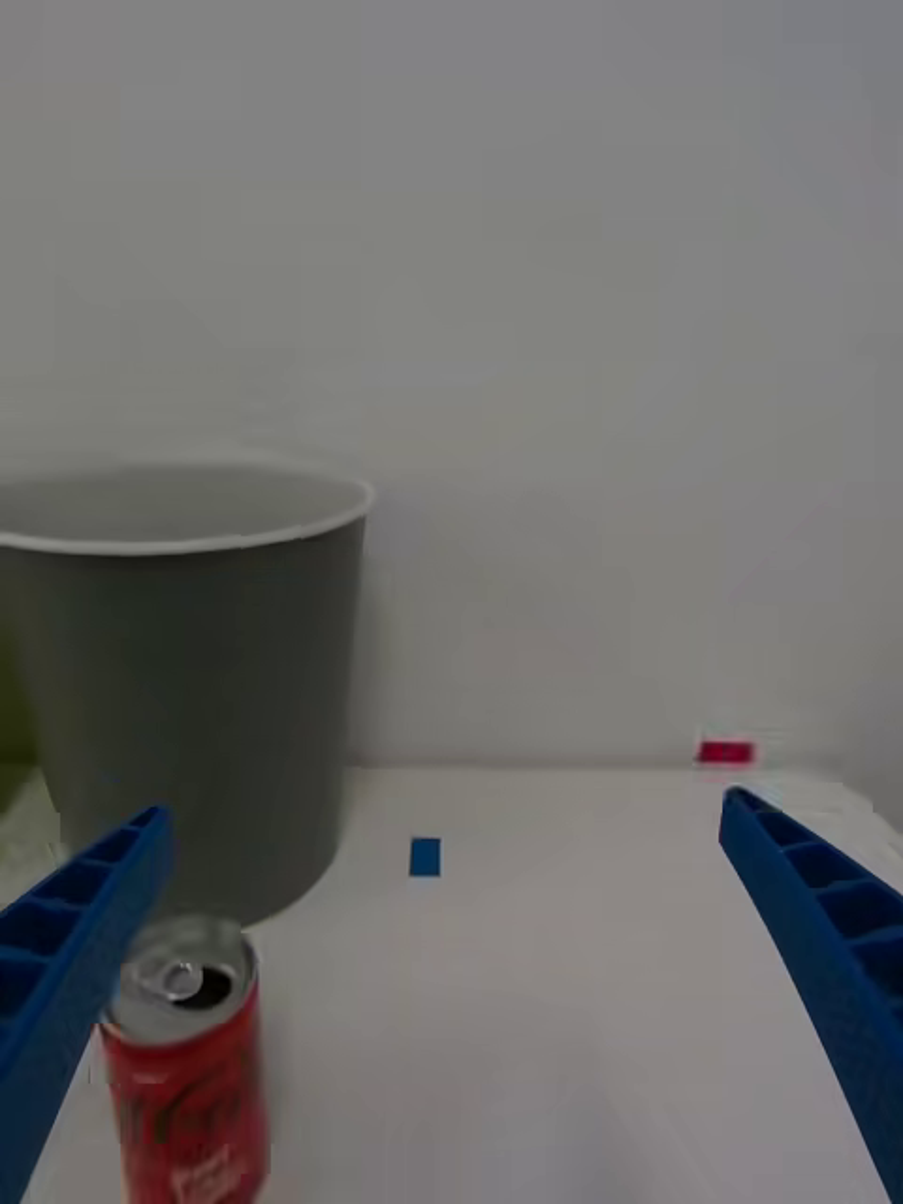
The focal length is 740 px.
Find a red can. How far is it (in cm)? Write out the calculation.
Position in the image: (185, 1082)
Opposite edges: (106, 1066), (260, 1057)
Size in pixels = sqrt((260 - 106)**2 + (1066 - 1057)**2) = 154 px
Physical size ~ 5.1 cm
Distance = focal length * physical size / size in pixels = 740 * 5.1 / 154 = 24.5 cm
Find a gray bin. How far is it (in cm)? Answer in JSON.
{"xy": [189, 678], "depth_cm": 33.7}
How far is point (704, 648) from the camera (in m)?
0.56
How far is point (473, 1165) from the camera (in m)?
0.30
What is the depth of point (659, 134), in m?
0.42
